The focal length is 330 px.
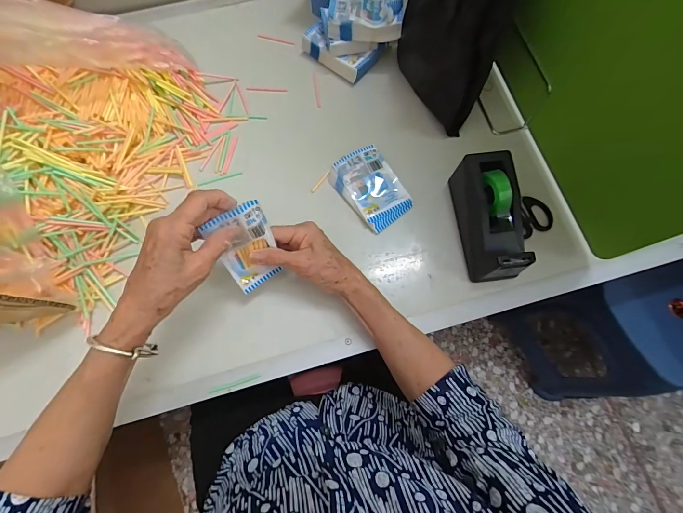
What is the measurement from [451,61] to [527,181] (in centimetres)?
20.4

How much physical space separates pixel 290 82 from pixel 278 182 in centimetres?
17.4

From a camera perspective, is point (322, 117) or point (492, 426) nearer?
point (492, 426)

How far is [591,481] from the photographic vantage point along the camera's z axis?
93.3 cm

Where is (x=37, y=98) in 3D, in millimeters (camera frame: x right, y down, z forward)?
(-409, -212, 445)

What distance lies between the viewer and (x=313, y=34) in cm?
50.6

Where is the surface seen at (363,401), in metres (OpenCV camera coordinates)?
(0.031, 0.206, 0.470)

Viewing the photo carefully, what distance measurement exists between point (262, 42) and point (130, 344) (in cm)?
50.0

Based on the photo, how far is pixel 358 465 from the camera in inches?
12.73

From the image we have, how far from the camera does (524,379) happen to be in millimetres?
1010

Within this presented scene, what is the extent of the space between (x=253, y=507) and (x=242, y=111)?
494 mm

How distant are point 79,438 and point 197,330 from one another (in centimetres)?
15.9

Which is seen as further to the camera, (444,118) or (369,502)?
(444,118)

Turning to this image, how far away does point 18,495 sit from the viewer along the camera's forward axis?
0.812 feet

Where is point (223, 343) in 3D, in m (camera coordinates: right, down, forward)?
(-0.148, 0.108, 0.414)

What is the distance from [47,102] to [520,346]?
3.972ft

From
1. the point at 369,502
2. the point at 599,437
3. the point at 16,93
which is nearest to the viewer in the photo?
the point at 369,502

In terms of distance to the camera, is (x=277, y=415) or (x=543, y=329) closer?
(x=277, y=415)

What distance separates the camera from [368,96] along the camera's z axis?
0.504 meters

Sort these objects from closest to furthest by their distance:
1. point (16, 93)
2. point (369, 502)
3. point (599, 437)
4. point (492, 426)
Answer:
point (369, 502)
point (492, 426)
point (16, 93)
point (599, 437)

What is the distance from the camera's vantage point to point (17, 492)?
0.247 metres

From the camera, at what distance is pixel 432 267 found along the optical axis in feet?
1.429

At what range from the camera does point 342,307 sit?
1.382 feet
